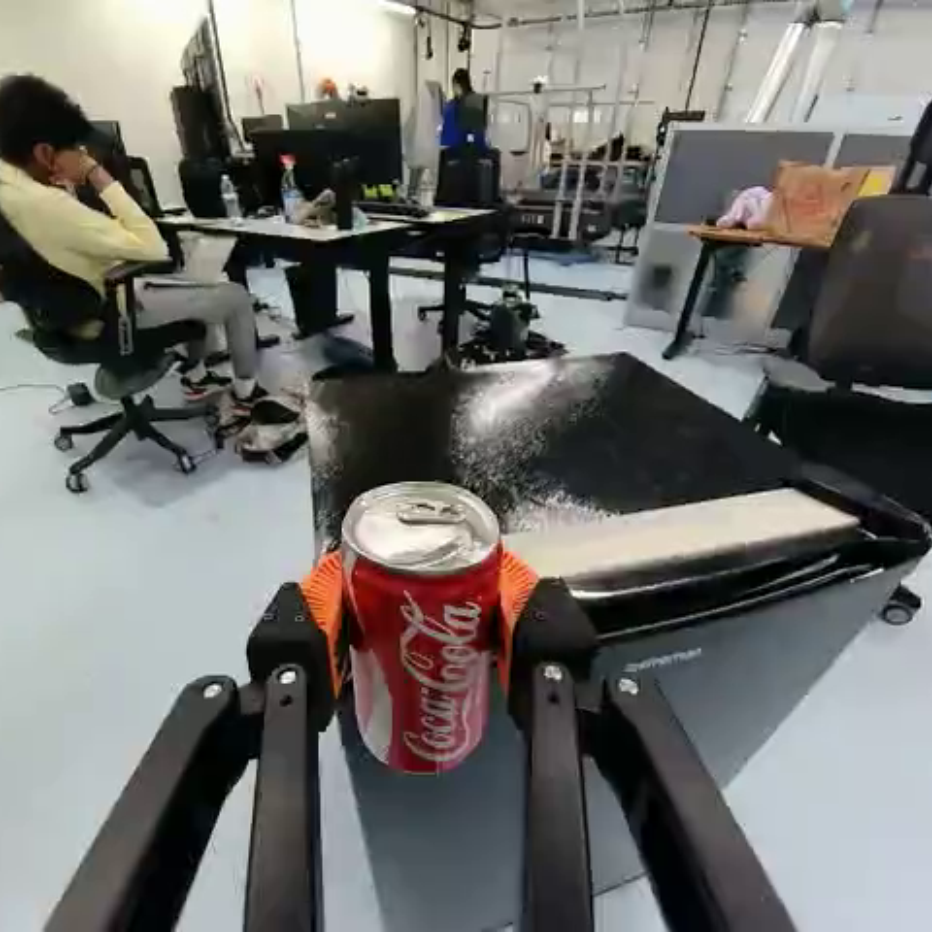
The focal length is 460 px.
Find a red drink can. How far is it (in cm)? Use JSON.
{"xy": [424, 554], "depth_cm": 14.8}
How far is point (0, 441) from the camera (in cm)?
209.9
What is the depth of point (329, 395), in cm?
55.7
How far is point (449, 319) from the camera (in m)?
2.716
